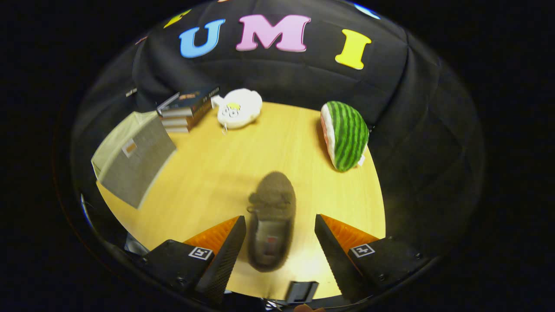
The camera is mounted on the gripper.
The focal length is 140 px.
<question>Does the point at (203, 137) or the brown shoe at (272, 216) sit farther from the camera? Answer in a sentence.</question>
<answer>The point at (203, 137) sits farther back.</answer>
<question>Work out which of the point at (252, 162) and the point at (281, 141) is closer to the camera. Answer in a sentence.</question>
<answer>The point at (252, 162) sits closer.</answer>
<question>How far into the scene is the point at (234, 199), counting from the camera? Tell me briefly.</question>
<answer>Around 308 millimeters.</answer>
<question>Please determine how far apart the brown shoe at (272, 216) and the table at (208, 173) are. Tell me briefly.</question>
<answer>Around 238 millimeters.</answer>
